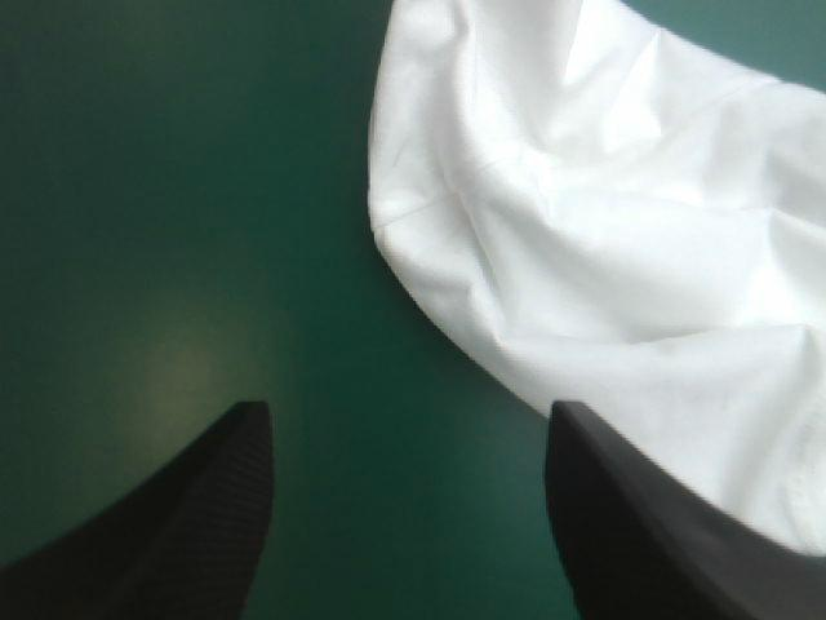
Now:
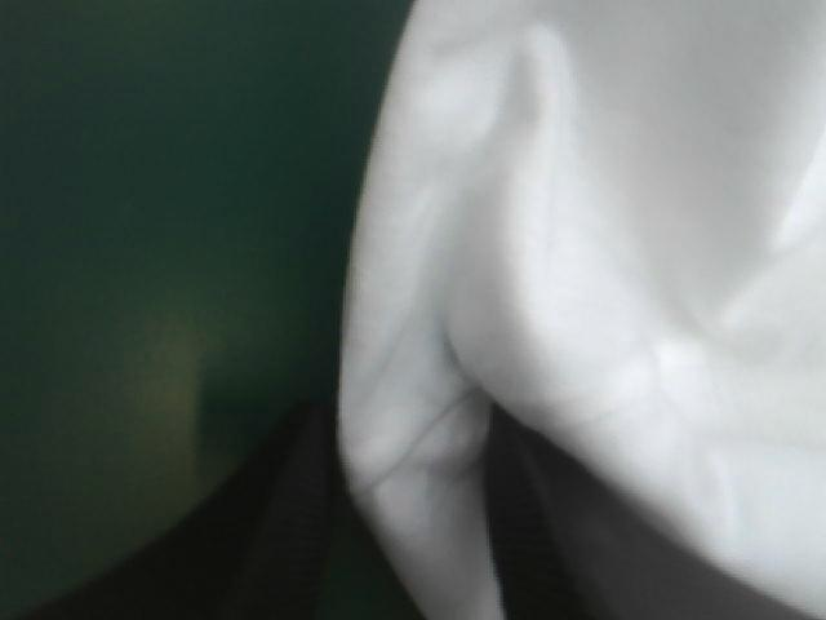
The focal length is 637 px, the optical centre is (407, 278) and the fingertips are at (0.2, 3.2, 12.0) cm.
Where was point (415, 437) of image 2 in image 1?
[412, 208]
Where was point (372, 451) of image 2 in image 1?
[386, 207]
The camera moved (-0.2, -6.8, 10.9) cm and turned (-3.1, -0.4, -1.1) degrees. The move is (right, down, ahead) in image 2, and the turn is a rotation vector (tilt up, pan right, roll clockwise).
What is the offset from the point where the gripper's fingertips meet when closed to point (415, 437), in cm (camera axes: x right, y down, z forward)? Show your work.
Same point in image 1: (412, 208)
Lens distortion: small
With the camera's turn undone = (412, 208) rotated by (3.1, 0.4, 1.1) degrees = (418, 173)
Parallax in y = 173 - 437 = -264 px
Pixels from centre = 173 - 278 = -105 px
Depth = (focal length · move down - pixels from centre · move ahead) / parallax = (637 · (-6.8) - (-105) · 10.9) / (-264) = (-4331.6 - (-1144.5)) / (-264) = -3187.1 / (-264) = 12.1 cm
Right of the camera = (x - centre x) · depth / focal length = (415 - 407) · 12.1 / 637 = 0.2 cm
Down from the camera = (y - centre y) · depth / focal length = (437 - 278) · 12.1 / 637 = 3.0 cm
From the fingertips = (right, down, depth) - fingertips = (0.2, 3.0, 12.1) - (0.2, 3.2, 12.0) = (0.0, -0.2, 0.1) cm
Would the fingertips close on that exact spot? yes
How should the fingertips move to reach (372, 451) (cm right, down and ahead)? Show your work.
Same point in image 1: (386, 207)
Lens distortion: small
With the camera's turn undone = (386, 207) rotated by (3.1, 0.4, 1.1) degrees = (392, 172)
Parallax in y = 172 - 451 = -279 px
Pixels from centre = 172 - 278 = -106 px
Depth = (focal length · move down - pixels from centre · move ahead) / parallax = (637 · (-6.8) - (-106) · 10.9) / (-279) = (-4331.6 - (-1155.4)) / (-279) = -3176.2 / (-279) = 11.4 cm
Right of the camera = (x - centre x) · depth / focal length = (372 - 407) · 11.4 / 637 = -0.6 cm
Down from the camera = (y - centre y) · depth / focal length = (451 - 278) · 11.4 / 637 = 3.1 cm
From the fingertips = (right, down, depth) - fingertips = (-0.6, 3.1, 11.4) - (0.2, 3.2, 12.0) = (-0.8, -0.1, -0.6) cm
Would the fingertips close on that exact spot? yes
